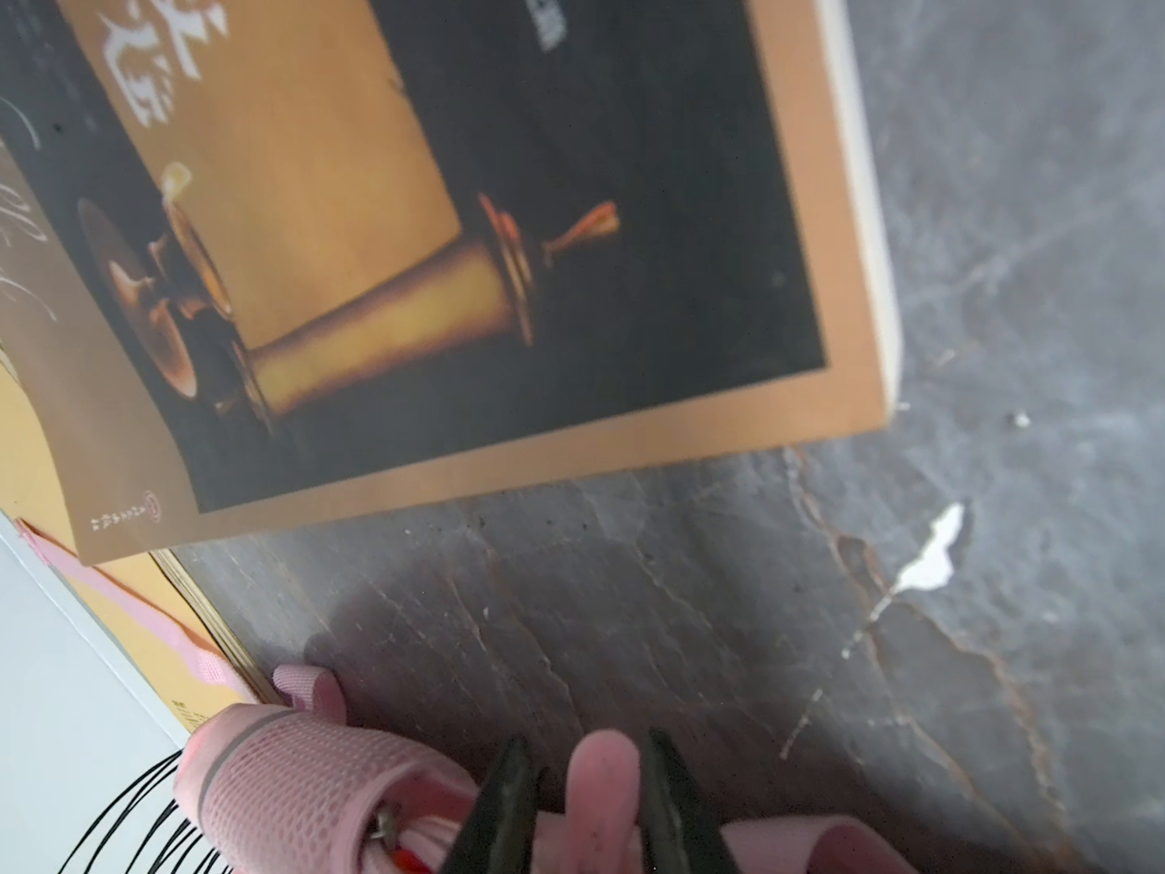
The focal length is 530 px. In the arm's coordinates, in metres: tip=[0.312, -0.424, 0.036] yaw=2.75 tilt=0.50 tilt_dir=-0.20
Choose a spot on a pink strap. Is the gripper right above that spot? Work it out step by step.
Pink strap: pixel (210, 667)
Where the gripper would land: (587, 759)
Gap right in the image ≈ -0.216 m
Gap up in the image ≈ -0.126 m (measured in the arm's xy plane; from this camera angle, the point appears above the landing spot)
Image right, in the arm's axes = (cos(yaw), sin(yaw)) = (cos(2.75), sin(2.75)) = (-0.924, 0.382)
Image up, in the arm's axes = (-sin(yaw), cos(yaw)) = (-0.382, -0.924)
Move = gap right × image right + gap up × image up = -0.216 × (-0.924, 0.382) + (-0.126) × (-0.382, -0.924) = (0.248, 0.034) m
Target = tip + move = (0.312, -0.424) + (0.248, 0.034) = (0.560, -0.390) m
Length of the move = √(0.248² + 0.034²) = 0.250 m
Lined up (within 0.02 m)? 0.250 ≥ 0.02, so no
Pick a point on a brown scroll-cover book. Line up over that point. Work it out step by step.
Brown scroll-cover book: pixel (378, 240)
Where the gripper would land: (587, 759)
Gap right in the image ≈ -0.037 m
Gap up in the image ≈ 0.078 m
Image right, in the arm's axes = (cos(yaw), sin(yaw)) = (cos(2.75), sin(2.75)) = (-0.924, 0.382)
Image up, in the arm's axes = (-sin(yaw), cos(yaw)) = (-0.382, -0.924)
Move = gap right × image right + gap up × image up = -0.037 × (-0.924, 0.382) + 0.078 × (-0.382, -0.924) = (0.004, -0.086) m
Target = tip + move = (0.312, -0.424) + (0.004, -0.086) = (0.316, -0.510) m
Length of the move = √(0.004² + (-0.086)²) = 0.086 m
Already lined up (within 0.02 m)? 0.086 ≥ 0.02, so no
